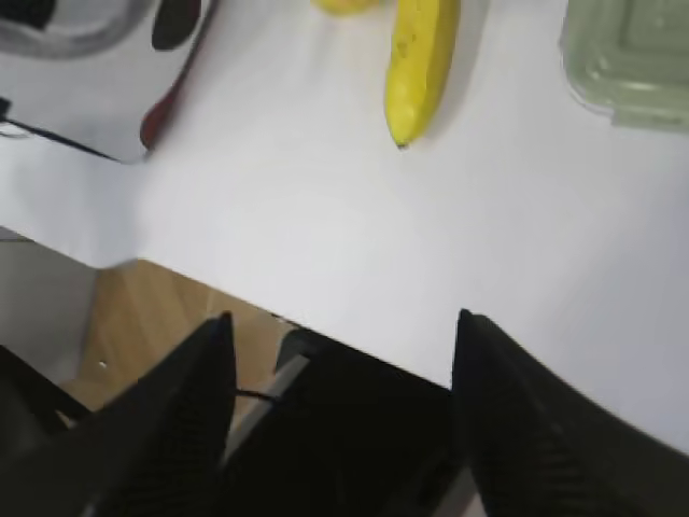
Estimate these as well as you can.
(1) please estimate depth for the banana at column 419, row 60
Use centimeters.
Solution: Depth: 30.1 cm.
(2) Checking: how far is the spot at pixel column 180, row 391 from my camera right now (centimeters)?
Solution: Estimated at 8.6 cm.
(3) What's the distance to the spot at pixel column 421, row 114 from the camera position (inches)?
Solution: It's about 12.2 in away.
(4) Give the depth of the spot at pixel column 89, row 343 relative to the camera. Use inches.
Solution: It's roughly 64.0 in from the lens.
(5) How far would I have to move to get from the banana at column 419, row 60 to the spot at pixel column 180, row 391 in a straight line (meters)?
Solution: ~0.259 m
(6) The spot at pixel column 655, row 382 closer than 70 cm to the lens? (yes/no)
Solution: yes
